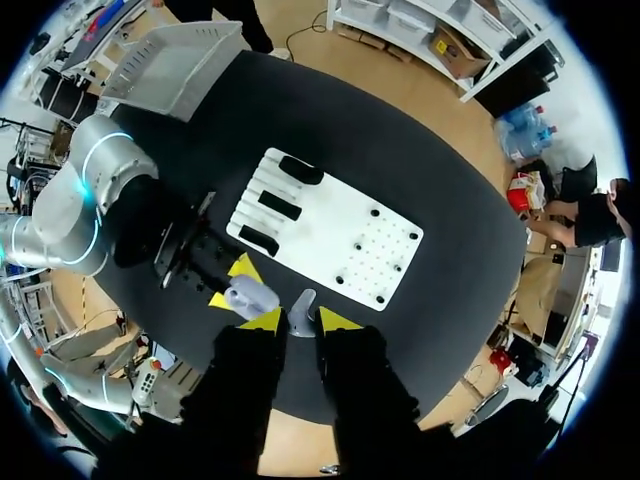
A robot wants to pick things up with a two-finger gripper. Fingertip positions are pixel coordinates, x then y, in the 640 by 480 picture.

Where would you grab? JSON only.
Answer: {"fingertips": [[293, 186], [308, 160]]}

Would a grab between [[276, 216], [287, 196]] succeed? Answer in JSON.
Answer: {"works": true}

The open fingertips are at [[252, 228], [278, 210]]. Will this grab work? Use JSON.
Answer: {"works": false, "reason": "finger_hits_object"}

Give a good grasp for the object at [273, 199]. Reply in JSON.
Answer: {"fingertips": [[274, 218], [287, 194]]}

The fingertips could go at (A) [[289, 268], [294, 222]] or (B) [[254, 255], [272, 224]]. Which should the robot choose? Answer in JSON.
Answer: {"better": "B", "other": "misses"}

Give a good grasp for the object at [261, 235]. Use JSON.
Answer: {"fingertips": [[256, 250], [268, 227]]}

